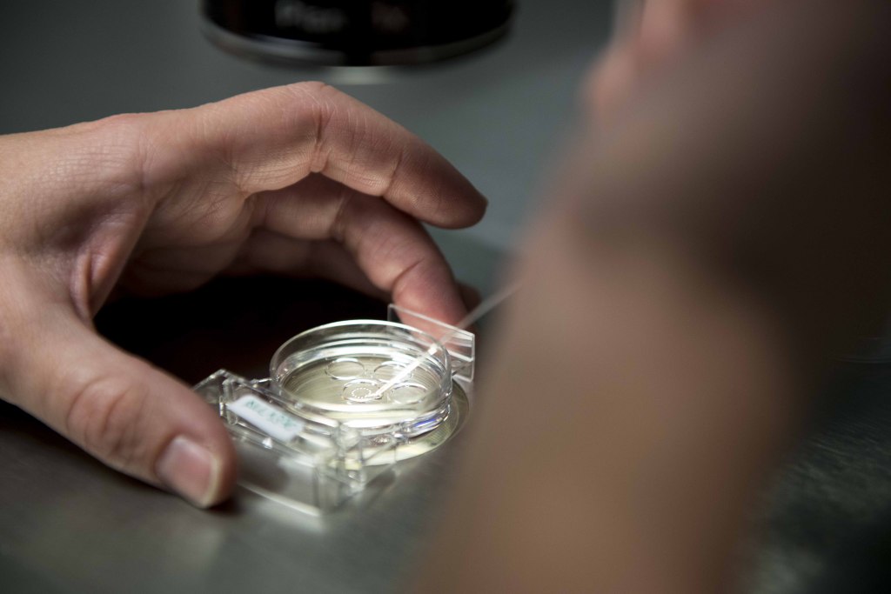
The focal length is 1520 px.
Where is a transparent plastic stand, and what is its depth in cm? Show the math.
Location: (344, 423)
Opposite edges: (239, 457), (472, 337)
Apparent size = √((472 - 239)² + (457 - 337)²) = 262 px
Physical size ≈ 5.8 cm
Depth = focal length · physical size / apparent size = 1520 · 5.8 / 262 = 33.6 cm
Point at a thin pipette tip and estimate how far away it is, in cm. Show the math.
Location: (459, 325)
Opposite edges: (372, 397), (517, 283)
Apparent size = √((517 - 372)² + (397 - 283)²) = 184 px
Physical size ≈ 4.7 cm
Depth = focal length · physical size / apparent size = 1520 · 4.7 / 184 = 38.8 cm
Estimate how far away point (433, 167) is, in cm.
39.1
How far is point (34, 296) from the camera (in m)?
0.328
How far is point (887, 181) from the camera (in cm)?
23.8
